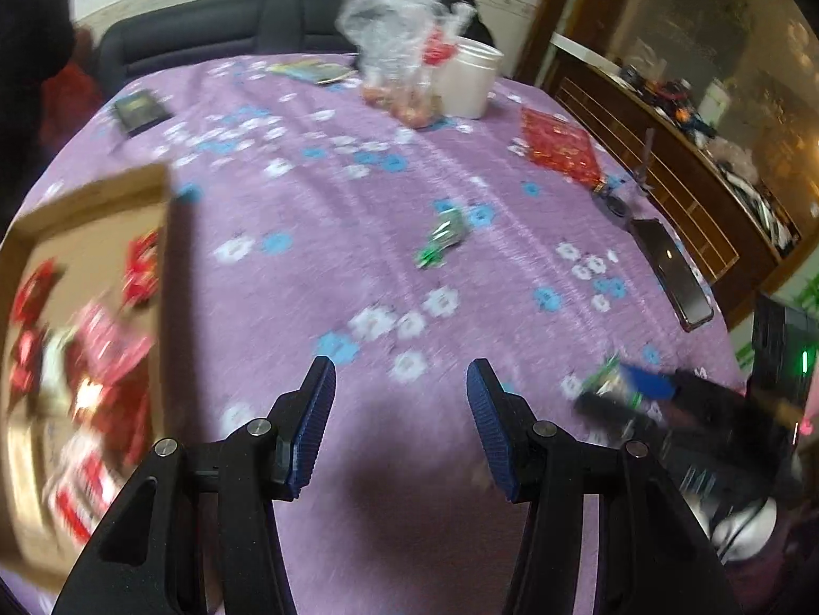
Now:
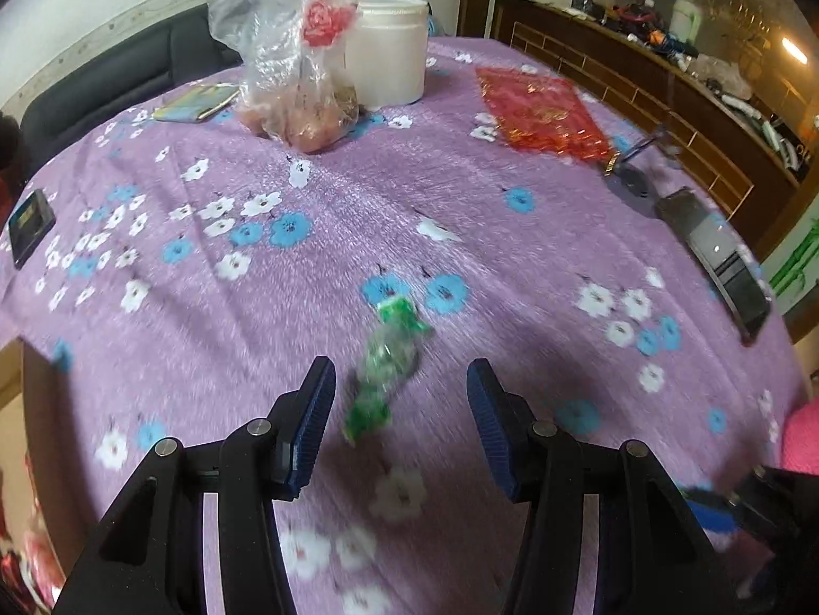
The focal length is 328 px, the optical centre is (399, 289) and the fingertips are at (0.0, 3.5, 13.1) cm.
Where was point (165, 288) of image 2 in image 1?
[306, 168]
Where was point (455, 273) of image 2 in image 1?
[489, 204]
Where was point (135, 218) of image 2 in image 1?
[272, 128]
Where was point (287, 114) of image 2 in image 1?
[398, 100]
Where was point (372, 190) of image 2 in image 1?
[449, 155]
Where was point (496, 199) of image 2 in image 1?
[517, 184]
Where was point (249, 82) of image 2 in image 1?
[377, 71]
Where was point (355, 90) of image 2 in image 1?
[441, 99]
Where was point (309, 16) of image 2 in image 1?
[428, 43]
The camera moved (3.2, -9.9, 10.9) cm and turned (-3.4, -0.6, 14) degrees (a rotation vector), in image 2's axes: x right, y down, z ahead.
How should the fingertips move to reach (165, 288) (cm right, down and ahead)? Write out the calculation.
Match in image 1: (306, 168)
Lens distortion: too large to triangulate
Depth by eye ≈ 15.8 cm
Right of the camera ≈ -13.9 cm
Down from the camera ≈ -0.1 cm
Offset = (right, down, depth) - fingertips = (-13.9, -0.1, 15.8) - (0.0, 3.5, 13.1) = (-13.9, -3.6, 2.7) cm
Between the fingers? no
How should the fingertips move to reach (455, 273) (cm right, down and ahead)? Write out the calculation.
Match in image 1: (489, 204)
Lens distortion: too large to triangulate
Depth by eye ≈ 15.8 cm
Right of the camera = (x - centre x) * depth / focal length = (455 - 399) * 15.8 / 328 = 2.7 cm
Down from the camera = (y - centre y) * depth / focal length = (273 - 289) * 15.8 / 328 = -0.8 cm
Offset = (right, down, depth) - fingertips = (2.7, -0.8, 15.8) - (0.0, 3.5, 13.1) = (2.7, -4.3, 2.7) cm
Between the fingers? no
